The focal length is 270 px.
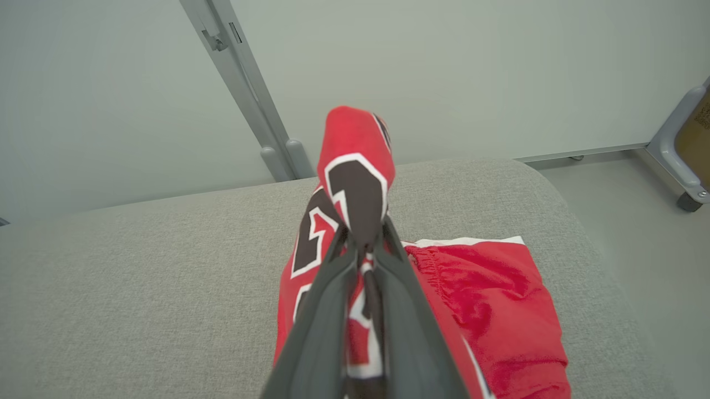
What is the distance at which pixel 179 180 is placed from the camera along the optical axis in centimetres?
69.6

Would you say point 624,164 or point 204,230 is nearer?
point 204,230

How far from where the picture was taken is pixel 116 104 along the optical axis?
52.2cm

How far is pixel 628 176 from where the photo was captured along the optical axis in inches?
27.54

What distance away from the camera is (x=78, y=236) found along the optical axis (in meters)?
0.358

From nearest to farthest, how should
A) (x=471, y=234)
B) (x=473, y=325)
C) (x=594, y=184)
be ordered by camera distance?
(x=473, y=325)
(x=471, y=234)
(x=594, y=184)

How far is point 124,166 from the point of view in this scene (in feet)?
2.120

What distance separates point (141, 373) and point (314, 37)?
0.494m

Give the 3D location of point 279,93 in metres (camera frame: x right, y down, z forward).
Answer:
(-0.148, -0.204, 0.534)

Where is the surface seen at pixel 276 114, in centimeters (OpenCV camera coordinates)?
(-16.4, -17.5, 57.2)

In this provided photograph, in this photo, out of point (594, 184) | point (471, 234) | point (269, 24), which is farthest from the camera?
point (594, 184)

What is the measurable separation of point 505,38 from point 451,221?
0.379m

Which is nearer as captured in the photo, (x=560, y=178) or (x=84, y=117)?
(x=84, y=117)

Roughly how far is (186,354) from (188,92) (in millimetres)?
472

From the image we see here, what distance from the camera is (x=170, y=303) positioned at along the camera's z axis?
27.3 cm

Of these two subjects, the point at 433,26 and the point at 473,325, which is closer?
the point at 473,325

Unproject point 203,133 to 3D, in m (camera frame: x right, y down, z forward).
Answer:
(-0.332, -0.141, 0.592)

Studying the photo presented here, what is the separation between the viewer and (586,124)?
627 millimetres

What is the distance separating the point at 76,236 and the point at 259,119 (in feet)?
1.175

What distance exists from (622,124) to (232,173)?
967 mm

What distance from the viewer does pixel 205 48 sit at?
0.456m

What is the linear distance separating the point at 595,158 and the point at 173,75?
41.85 inches

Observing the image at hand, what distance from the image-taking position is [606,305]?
237 mm
